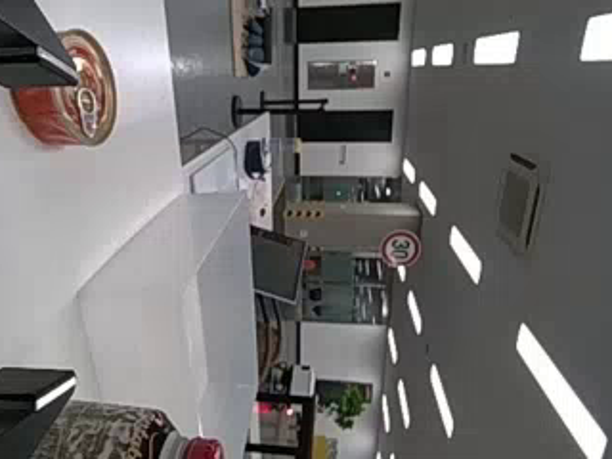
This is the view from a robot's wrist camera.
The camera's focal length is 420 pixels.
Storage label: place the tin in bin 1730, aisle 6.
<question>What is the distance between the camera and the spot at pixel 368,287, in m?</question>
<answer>From the lens, the spot at pixel 368,287 is about 8.59m away.</answer>
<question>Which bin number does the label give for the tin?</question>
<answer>The label says the tin goes in bin 1730.</answer>
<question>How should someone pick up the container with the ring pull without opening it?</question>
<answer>Grip its sides, avoiding the tab</answer>
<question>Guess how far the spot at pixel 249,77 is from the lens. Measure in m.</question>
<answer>The spot at pixel 249,77 sits 5.12m from the camera.</answer>
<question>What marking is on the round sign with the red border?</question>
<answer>The number 30</answer>
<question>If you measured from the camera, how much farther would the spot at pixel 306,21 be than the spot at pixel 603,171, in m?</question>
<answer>The additional distance from the camera to the spot at pixel 306,21, beyond the spot at pixel 603,171, is 4.84m.</answer>
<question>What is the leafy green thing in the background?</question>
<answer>It looks like a plant.</answer>
